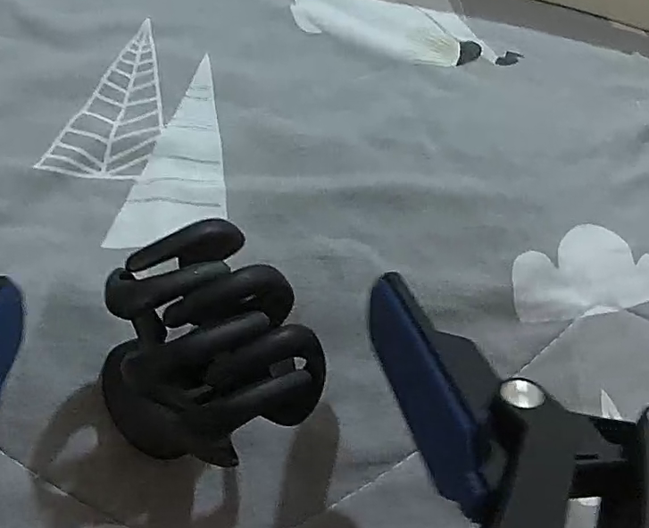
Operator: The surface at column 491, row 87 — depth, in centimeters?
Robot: 21.5 centimeters from the camera.
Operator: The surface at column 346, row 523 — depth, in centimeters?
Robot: 12.4 centimeters from the camera.
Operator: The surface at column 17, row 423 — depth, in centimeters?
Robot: 11.4 centimeters from the camera.
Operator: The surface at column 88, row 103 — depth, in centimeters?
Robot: 16.2 centimeters from the camera.
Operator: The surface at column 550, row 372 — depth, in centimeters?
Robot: 15.7 centimeters from the camera.
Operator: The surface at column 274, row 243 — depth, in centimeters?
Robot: 15.6 centimeters from the camera.
